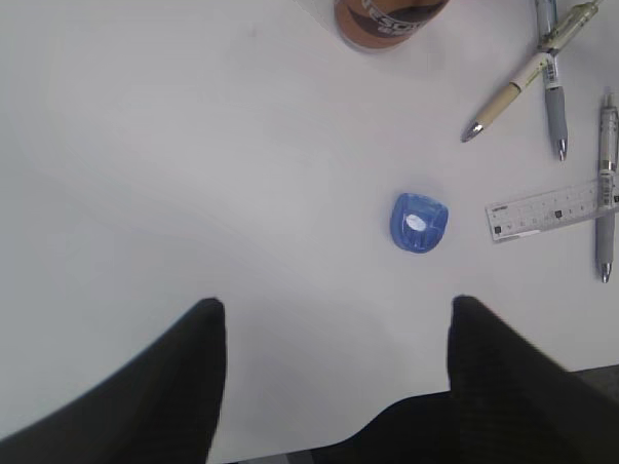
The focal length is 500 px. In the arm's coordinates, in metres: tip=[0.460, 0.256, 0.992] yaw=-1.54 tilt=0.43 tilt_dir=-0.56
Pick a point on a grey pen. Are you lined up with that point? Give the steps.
Grey pen: pixel (610, 120)
Spot straight below the gripper: (250, 242)
Offset right in the image ≈ 0.281 m
Offset up in the image ≈ 0.092 m
Image right, in the arm's axes = (cos(yaw), sin(yaw)) = (cos(-1.54), sin(-1.54)) = (0.031, -1.000)
Image up, in the arm's axes = (-sin(yaw), cos(yaw)) = (1.000, 0.031)
Move = offset right × image right + offset up × image up = 0.281 × (0.031, -1.000) + 0.092 × (1.000, 0.031) = (0.101, -0.278) m
Target = tip + move = (0.460, 0.256) + (0.101, -0.278) = (0.561, -0.022) m
Distance to move = √(0.101² + (-0.278)²) = 0.296 m
Lined up (within 0.02 m)? 0.296 ≥ 0.02, so no
